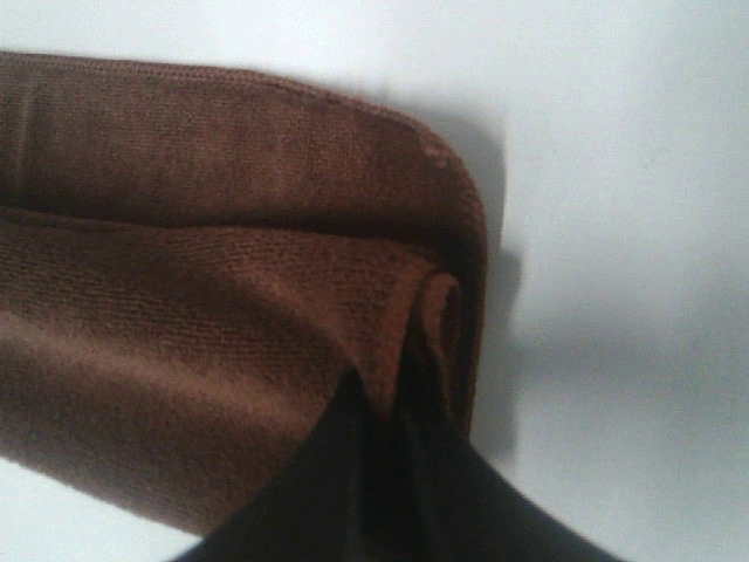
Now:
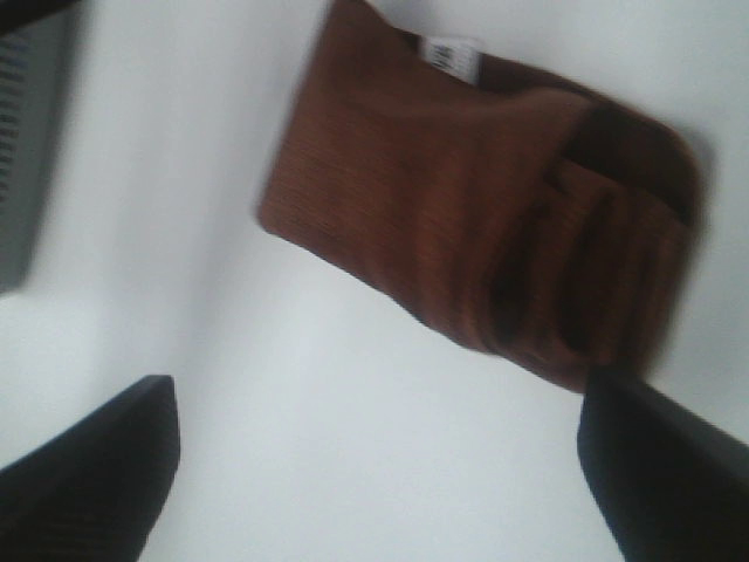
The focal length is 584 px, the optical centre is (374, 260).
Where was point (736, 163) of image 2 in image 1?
[520, 141]
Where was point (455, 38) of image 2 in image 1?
out of view
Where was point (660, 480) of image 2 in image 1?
on the gripper
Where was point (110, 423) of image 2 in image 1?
on the gripper
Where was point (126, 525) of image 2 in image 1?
on the gripper
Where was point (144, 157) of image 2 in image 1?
out of view
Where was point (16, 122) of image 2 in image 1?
out of view
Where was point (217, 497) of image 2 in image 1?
out of view
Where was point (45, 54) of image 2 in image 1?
out of view
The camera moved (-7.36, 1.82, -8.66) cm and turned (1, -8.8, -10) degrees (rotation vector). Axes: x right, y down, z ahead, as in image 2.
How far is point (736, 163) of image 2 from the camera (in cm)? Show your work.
Match in image 1: (520, 141)
Lens distortion: small
Without the rotation = (520, 141) rotated by (-1, 8.8, 10) degrees = (638, 182)
Shift in x = 638 - 736 = -98 px
Pixels from centre = 638 - 374 = 264 px
Depth = (focal length · move right - pixels from centre · move ahead) / shift = (584 · (-7.36) - 264 · (-8.66)) / (-98) = (-4298.24 - (-2286.24)) / (-98) = -2012 / (-98) = 20.5 cm
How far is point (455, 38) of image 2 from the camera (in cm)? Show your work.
Match in image 1: out of view, so can't triangulate
Depth ≈ 26.0 cm
